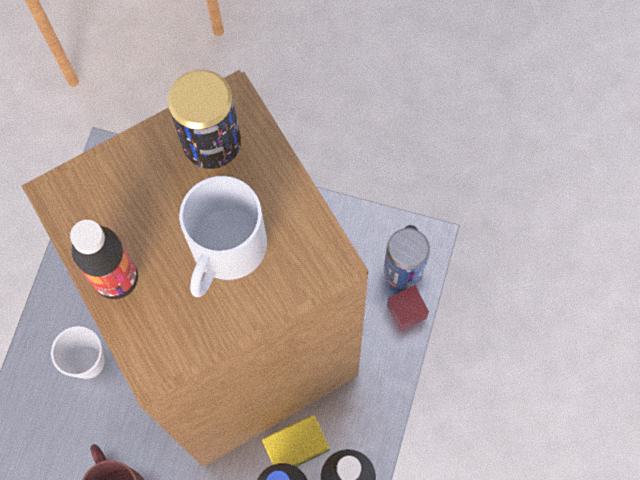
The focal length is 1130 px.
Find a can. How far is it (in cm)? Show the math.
Location: (406, 258)
Opposite edges: (385, 253), (426, 263)
Size in the image = √((426 - 385)² + (263 - 253)²) = 42 px
True size ≈ 6.3 cm
Depth = focal length · true size / size in the image = 1130 · 6.3 / 42 = 169.5 cm
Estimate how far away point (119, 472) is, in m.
1.722
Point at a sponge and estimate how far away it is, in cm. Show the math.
Location: (297, 443)
Opposite edges: (270, 456), (322, 432)
Size in the image = √((322 - 270)² + (456 - 432)²) = 57 px
True size ≈ 8.6 cm
Depth = focal length · true size / size in the image = 1130 · 8.6 / 57 = 170.5 cm
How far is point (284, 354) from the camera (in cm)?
133.4
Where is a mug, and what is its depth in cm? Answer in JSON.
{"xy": [222, 228], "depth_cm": 122.7}
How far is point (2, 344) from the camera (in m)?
2.582
